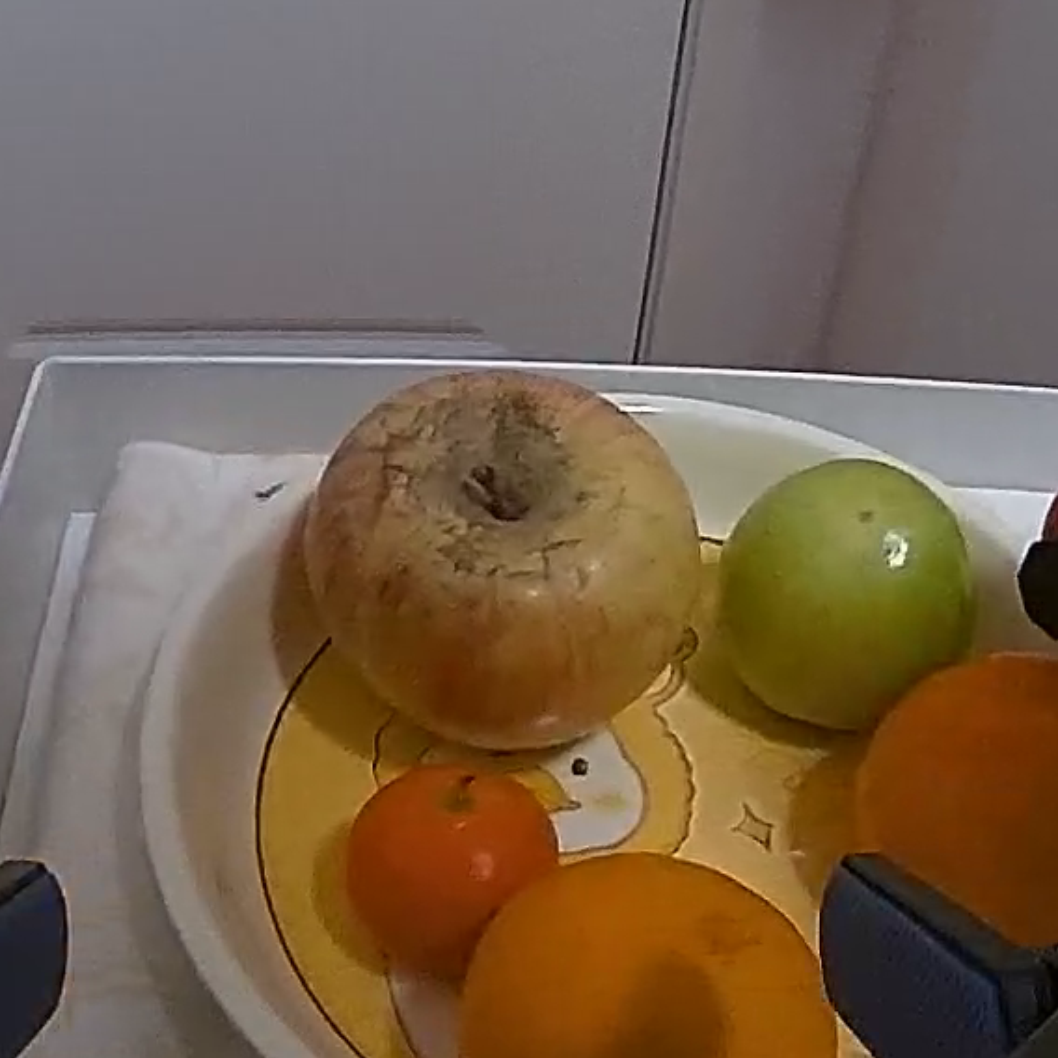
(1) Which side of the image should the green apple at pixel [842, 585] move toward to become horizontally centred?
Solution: left
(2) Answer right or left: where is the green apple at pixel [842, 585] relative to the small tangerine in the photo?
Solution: right
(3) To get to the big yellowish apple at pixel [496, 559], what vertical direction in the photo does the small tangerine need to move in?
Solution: up
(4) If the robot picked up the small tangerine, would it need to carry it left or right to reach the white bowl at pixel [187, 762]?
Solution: left
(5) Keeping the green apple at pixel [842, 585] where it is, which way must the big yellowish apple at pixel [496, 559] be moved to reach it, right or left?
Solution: right
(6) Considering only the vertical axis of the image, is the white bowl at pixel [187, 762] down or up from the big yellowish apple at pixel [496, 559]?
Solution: down
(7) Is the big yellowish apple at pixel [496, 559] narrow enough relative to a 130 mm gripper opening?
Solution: Yep.
